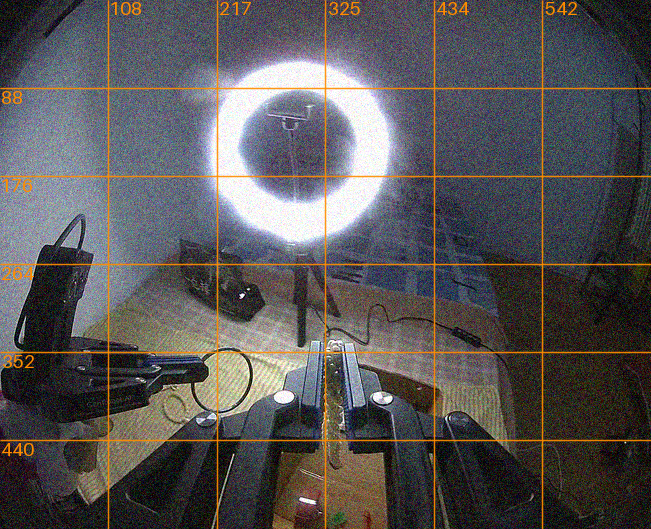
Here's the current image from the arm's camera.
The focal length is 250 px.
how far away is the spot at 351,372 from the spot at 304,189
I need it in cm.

About 31.5 centimeters

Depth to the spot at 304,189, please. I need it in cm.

About 35.3 centimeters

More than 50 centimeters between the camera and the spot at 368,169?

No

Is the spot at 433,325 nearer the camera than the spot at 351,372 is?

No

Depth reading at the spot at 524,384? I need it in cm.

About 68.8 centimeters

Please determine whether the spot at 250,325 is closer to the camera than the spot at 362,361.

No

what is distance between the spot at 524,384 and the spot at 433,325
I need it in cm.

About 63.6 centimeters

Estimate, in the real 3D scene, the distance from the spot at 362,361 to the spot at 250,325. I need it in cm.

About 24.4 centimeters

